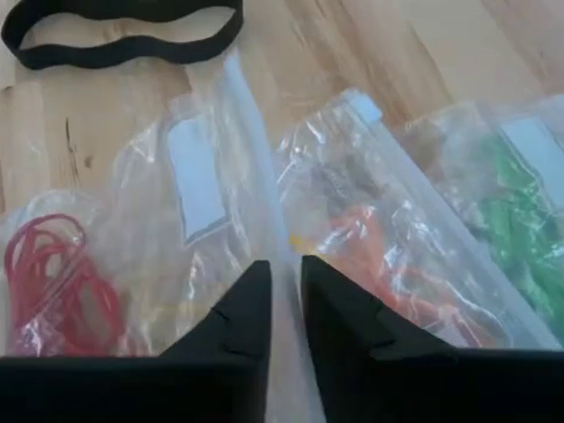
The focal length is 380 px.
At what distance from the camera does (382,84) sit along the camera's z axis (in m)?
0.216

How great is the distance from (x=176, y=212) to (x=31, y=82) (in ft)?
0.464

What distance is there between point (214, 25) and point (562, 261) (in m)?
0.217

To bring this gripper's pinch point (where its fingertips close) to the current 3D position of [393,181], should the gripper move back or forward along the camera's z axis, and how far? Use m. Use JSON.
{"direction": "forward", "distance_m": 0.059}

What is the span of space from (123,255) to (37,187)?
72 mm

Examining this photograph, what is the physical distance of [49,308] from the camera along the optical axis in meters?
0.168

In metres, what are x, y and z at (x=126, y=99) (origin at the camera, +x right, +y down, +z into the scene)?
(-0.092, -0.066, 0.218)

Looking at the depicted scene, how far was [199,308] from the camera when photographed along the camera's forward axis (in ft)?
0.541

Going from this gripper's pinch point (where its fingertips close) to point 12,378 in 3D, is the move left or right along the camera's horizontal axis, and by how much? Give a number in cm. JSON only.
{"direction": "left", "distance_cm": 2.5}

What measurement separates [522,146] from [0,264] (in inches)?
10.14

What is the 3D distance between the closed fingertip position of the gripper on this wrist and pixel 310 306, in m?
0.018

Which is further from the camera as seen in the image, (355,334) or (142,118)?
(142,118)

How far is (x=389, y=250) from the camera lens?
0.163 m

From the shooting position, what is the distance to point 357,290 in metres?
0.082

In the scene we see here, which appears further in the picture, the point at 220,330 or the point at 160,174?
the point at 160,174

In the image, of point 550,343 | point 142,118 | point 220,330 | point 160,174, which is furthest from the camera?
point 142,118

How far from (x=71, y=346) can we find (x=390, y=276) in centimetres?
14.3

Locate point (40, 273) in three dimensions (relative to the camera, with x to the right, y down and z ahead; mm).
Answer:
(-118, 30, 176)

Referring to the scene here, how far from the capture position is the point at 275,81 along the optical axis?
0.719 ft

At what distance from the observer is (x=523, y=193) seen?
0.557 ft

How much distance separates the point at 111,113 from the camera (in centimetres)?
21.5

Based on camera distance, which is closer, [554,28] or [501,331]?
[501,331]

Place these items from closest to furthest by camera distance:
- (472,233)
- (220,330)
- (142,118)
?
(220,330) < (472,233) < (142,118)

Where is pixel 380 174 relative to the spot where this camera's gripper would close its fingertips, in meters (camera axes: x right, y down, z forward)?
(0.042, -0.035, 0.063)

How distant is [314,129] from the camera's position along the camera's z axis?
19.2 centimetres

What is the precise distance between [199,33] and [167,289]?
0.160 metres

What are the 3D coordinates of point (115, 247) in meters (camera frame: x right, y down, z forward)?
(-0.081, 0.017, 0.180)
